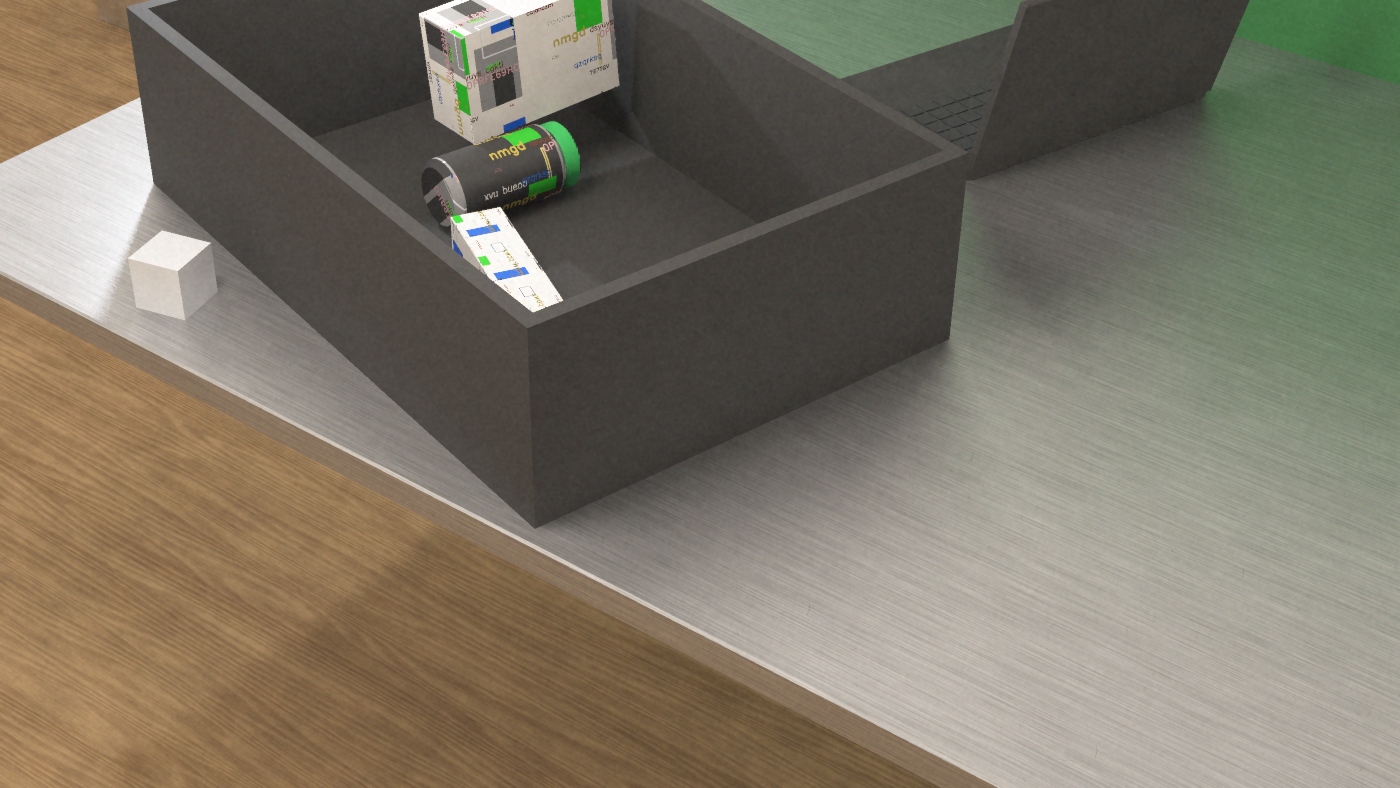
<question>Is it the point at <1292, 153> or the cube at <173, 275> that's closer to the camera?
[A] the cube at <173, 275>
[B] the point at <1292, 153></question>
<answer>[A]</answer>
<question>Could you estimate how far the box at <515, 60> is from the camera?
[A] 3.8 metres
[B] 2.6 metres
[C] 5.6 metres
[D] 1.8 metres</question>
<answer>[D]</answer>
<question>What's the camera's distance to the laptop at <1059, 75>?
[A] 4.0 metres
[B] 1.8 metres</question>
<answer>[B]</answer>
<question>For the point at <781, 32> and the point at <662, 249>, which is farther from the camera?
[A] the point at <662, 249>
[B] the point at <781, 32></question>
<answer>[B]</answer>
